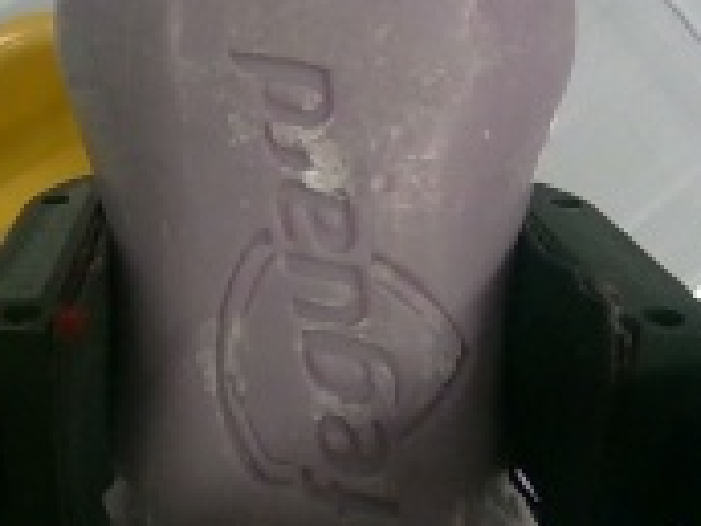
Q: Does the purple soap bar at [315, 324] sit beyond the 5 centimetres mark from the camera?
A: yes
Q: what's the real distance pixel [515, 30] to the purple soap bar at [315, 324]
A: 2.9 centimetres
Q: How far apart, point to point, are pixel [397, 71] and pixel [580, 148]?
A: 12.7 centimetres
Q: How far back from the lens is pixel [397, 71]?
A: 7.1 centimetres
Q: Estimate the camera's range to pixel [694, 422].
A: 7.4 centimetres
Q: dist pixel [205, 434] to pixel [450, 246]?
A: 2.5 centimetres
